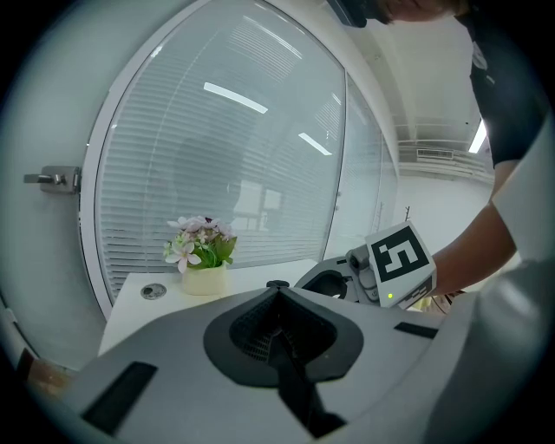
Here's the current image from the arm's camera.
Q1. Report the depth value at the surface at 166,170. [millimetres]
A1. 297 mm

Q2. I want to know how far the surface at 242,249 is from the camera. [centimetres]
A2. 49.2 cm

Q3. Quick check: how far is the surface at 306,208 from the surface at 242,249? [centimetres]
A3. 37.5 cm

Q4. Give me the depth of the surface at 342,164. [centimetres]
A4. 78.1 cm

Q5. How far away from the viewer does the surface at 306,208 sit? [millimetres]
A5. 660 mm

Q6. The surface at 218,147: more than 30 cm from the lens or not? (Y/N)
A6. Y

